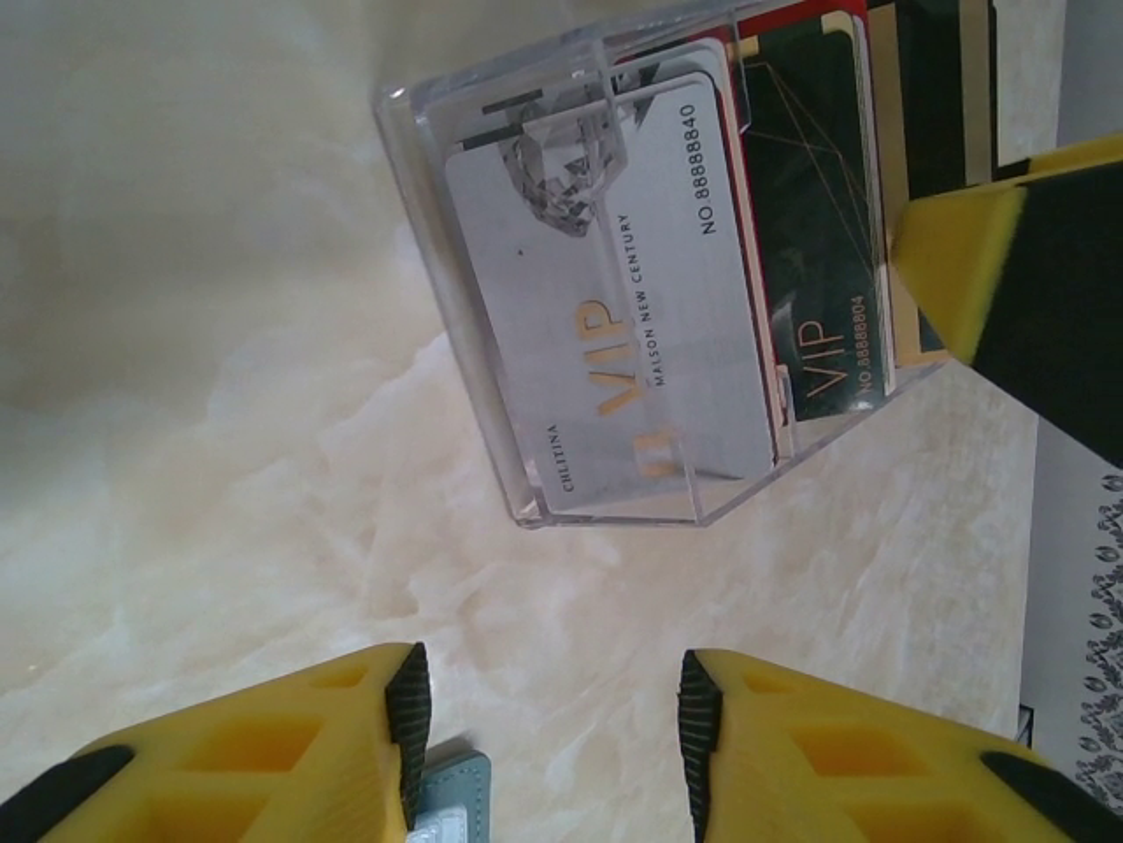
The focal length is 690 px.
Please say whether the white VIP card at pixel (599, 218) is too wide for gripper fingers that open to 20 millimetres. Yes.
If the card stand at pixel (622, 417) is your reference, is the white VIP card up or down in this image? Up.
